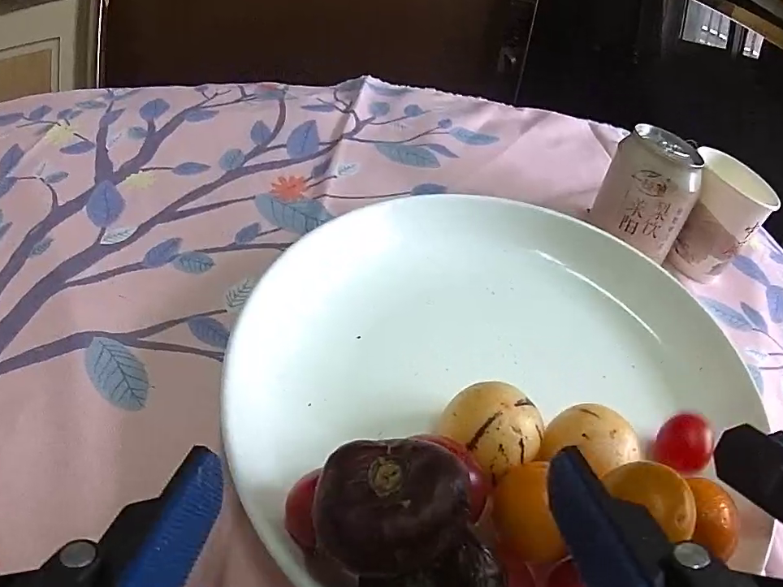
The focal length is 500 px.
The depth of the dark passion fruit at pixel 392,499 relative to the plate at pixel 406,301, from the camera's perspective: closer.
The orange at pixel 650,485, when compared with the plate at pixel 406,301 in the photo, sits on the right.
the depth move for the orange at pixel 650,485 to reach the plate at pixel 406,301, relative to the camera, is farther
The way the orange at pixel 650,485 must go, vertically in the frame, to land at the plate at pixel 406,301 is up.
